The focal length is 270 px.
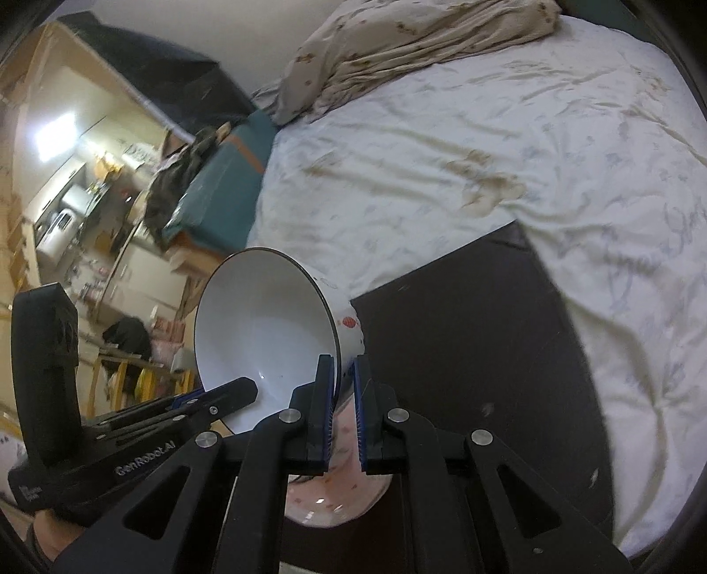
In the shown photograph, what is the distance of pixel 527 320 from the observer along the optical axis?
8.88 inches

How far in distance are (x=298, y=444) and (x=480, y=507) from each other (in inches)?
2.11

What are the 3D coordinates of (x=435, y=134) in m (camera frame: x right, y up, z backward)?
(0.165, 0.283, -0.404)

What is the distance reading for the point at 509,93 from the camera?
33.3cm

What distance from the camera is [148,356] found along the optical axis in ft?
5.554

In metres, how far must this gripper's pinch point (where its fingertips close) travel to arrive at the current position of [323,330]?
0.034

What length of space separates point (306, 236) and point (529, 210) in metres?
0.398

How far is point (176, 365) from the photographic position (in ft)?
4.884

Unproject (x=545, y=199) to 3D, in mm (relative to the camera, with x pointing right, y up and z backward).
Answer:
(241, 112, -242)

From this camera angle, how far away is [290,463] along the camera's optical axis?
0.212 feet

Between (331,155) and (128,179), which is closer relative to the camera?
(331,155)

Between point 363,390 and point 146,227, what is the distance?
3.169 feet

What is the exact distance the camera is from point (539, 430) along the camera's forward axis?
0.173 m

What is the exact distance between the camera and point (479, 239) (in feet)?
0.981

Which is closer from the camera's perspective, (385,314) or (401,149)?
(385,314)

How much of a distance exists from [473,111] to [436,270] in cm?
32.7

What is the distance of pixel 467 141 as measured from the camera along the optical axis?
0.352 metres

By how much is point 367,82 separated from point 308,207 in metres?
0.580

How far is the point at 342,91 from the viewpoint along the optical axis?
79.8cm

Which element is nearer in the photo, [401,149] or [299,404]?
[299,404]

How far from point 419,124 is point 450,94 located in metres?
0.120

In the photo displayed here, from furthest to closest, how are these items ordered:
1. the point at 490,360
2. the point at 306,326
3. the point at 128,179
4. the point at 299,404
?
the point at 128,179, the point at 490,360, the point at 306,326, the point at 299,404

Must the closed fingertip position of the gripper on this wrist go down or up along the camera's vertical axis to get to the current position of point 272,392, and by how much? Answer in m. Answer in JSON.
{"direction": "down", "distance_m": 0.030}

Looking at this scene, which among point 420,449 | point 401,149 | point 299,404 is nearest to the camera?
point 420,449

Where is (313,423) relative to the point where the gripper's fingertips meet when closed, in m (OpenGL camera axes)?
(-0.010, -0.003, 0.053)

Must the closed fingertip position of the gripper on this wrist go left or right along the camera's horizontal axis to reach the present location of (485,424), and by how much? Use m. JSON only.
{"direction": "right", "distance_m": 0.133}

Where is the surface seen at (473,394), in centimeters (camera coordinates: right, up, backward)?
(12.8, -9.7, -23.1)
